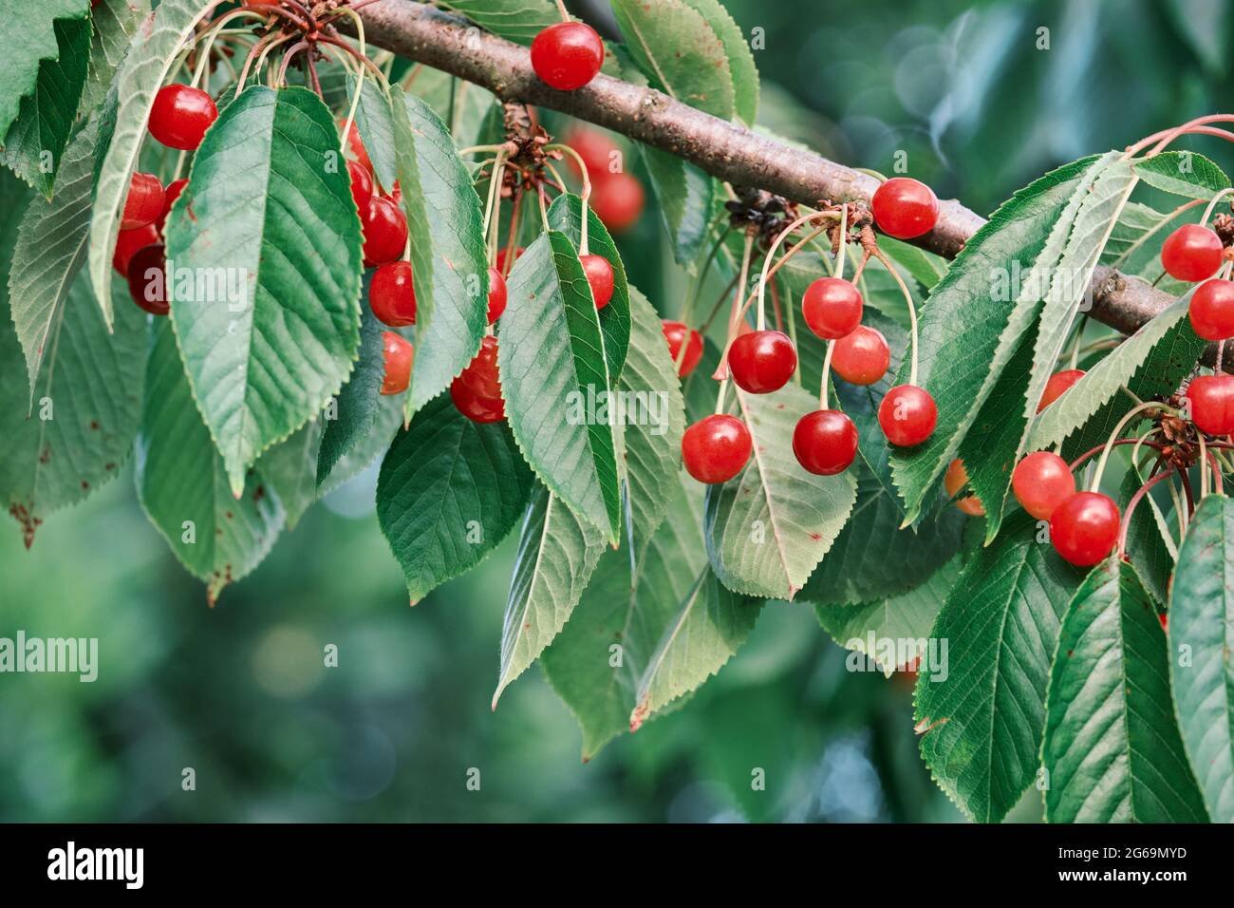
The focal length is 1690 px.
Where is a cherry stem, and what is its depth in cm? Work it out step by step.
Pixel: (737, 305)
Opposite edges: (720, 377), (752, 231)
Span in the image = sqrt((752 - 720)^2 + (377 - 231)^2) = 149 px
True span: about 4.1 cm
Depth = focal length * true span / span in the image = 1690 * 4.1 / 149 = 46.5 cm
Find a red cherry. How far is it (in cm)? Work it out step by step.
Pixel: (480, 387)
Opposite edges: (476, 422), (485, 337)
Span in the image = sqrt((485 - 476)^2 + (422 - 337)^2) = 85 px
True span: about 2.2 cm
Depth = focal length * true span / span in the image = 1690 * 2.2 / 85 = 43.7 cm
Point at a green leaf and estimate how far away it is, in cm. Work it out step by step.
Pixel: (267, 271)
Opposite edges: (237, 493), (274, 93)
Span in the image = sqrt((274 - 237)^2 + (493 - 93)^2) = 402 px
True span: about 9.1 cm
Depth = focal length * true span / span in the image = 1690 * 9.1 / 402 = 38.3 cm
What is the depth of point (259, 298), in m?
0.381
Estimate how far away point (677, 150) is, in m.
0.481
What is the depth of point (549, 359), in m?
0.419
